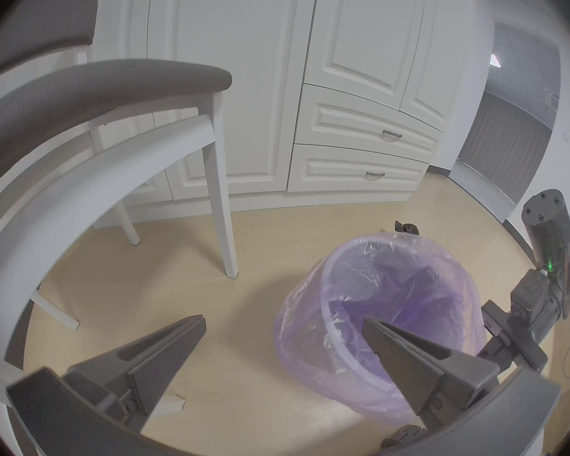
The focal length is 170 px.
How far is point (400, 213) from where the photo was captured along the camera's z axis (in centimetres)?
81.3

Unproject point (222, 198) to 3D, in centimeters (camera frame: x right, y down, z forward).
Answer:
(-10.4, -5.0, 28.1)

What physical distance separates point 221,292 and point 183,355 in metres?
0.377

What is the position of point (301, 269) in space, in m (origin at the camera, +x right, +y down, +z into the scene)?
(0.047, 0.120, 0.497)

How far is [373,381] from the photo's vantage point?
11.8 centimetres

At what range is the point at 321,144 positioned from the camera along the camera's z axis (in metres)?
0.545

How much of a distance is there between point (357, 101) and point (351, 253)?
510mm

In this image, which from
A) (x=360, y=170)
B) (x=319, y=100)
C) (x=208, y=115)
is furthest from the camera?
(x=360, y=170)

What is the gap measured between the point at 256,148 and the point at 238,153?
5.9 cm

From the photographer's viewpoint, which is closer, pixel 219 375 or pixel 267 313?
pixel 219 375

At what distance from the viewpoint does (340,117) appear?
493 millimetres

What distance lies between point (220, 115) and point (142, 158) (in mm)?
134

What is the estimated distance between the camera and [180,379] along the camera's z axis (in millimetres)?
243

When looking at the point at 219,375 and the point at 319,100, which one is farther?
the point at 319,100

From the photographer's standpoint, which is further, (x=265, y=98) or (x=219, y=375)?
(x=265, y=98)

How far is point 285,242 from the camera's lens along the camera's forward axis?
0.569 meters

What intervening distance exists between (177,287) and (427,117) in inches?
44.04

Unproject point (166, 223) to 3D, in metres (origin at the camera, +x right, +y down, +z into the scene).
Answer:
(-0.434, -0.018, 0.562)

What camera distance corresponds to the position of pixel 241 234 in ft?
1.879

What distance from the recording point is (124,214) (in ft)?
1.314

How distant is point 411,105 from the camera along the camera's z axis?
502 millimetres

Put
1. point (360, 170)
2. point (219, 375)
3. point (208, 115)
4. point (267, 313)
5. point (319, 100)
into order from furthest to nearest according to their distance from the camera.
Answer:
point (360, 170) → point (319, 100) → point (267, 313) → point (219, 375) → point (208, 115)

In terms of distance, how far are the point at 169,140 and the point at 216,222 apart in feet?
0.643
